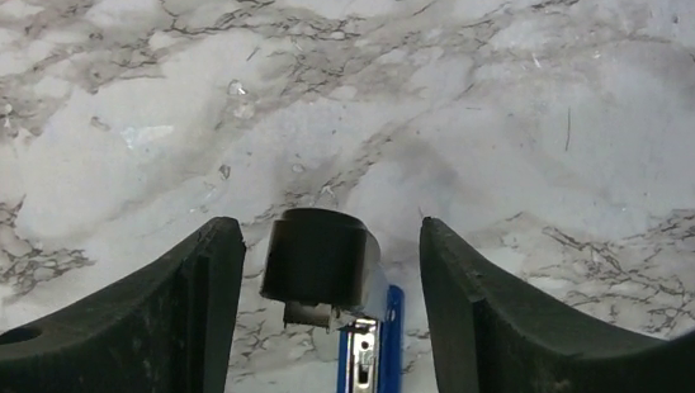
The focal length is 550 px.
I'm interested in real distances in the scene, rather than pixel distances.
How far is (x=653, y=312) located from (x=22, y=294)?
0.359 m

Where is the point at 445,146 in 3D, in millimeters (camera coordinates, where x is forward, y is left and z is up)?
(273, -49, 25)

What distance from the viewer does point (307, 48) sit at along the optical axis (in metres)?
0.276

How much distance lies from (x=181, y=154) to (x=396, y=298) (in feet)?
0.459

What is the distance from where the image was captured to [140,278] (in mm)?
100

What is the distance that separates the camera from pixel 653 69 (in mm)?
247

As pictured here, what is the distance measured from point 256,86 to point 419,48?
0.283ft

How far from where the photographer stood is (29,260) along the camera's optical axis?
1.105 feet

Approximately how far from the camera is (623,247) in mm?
267

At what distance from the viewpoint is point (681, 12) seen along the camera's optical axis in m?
0.240

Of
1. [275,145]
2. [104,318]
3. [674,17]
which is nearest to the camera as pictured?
[104,318]

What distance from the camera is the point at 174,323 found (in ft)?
0.310

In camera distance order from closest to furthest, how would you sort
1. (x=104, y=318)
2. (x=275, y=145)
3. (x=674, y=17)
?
1. (x=104, y=318)
2. (x=674, y=17)
3. (x=275, y=145)

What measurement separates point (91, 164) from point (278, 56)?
12.8 cm

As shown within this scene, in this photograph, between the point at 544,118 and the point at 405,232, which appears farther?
the point at 405,232

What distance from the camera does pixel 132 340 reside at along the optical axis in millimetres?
78

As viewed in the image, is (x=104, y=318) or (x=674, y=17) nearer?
(x=104, y=318)

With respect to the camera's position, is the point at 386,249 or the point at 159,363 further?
the point at 386,249

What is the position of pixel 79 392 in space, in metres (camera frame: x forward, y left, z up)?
(0.063, 0.030, -0.022)

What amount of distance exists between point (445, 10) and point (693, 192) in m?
0.144

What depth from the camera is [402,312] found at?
0.968 ft

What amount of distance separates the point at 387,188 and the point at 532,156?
0.073 m

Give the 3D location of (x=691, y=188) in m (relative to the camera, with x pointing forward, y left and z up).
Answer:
(0.255, -0.161, 0.004)
